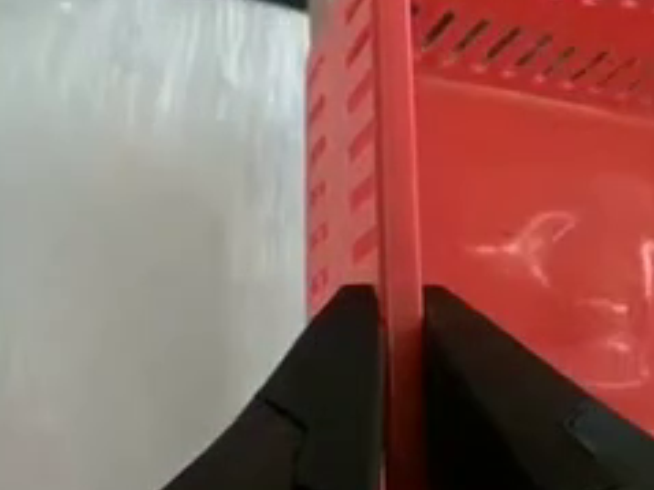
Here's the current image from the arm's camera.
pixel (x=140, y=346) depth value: 34.6 centimetres
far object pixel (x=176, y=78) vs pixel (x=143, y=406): Pixel (x=176, y=78)
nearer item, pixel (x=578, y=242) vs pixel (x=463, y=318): Pixel (x=463, y=318)
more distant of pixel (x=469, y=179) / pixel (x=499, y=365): Pixel (x=469, y=179)
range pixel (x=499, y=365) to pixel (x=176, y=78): 33.2 centimetres
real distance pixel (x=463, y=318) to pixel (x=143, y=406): 26.5 centimetres
